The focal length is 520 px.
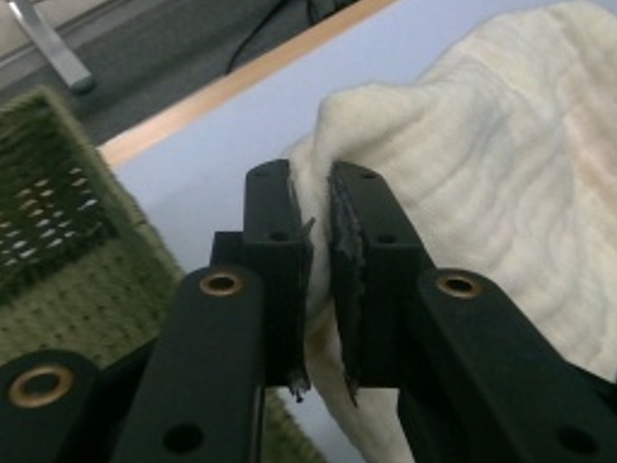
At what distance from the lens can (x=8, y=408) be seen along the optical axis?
5.5 centimetres

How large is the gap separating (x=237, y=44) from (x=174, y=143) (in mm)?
1179

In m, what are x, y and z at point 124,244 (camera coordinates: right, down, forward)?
(-0.118, 0.008, 0.326)

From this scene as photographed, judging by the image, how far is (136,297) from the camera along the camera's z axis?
12.09 inches

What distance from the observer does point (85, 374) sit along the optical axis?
6.1 cm

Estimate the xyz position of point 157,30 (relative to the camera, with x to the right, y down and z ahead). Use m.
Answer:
(-0.446, -0.596, 1.499)

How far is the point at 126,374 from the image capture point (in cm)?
7.0

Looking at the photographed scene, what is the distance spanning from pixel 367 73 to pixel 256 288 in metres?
0.367

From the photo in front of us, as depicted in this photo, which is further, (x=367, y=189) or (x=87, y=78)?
(x=87, y=78)

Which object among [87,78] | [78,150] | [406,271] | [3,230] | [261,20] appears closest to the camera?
[406,271]

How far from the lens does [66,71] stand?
4.467 feet

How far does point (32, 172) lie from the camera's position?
0.275 meters

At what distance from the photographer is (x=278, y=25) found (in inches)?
58.88

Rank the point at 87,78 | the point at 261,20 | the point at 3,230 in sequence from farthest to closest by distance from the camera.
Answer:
the point at 261,20
the point at 87,78
the point at 3,230

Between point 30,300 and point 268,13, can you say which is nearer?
point 30,300

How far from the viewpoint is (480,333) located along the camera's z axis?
0.220 feet

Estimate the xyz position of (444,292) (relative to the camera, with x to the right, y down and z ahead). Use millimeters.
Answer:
(19, 9, 75)

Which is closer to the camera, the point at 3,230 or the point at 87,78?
the point at 3,230

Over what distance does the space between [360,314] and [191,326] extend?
2.9 centimetres

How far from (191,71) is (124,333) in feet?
4.018

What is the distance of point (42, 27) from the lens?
1447mm

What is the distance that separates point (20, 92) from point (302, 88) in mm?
1276

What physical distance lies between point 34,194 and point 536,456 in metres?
0.297
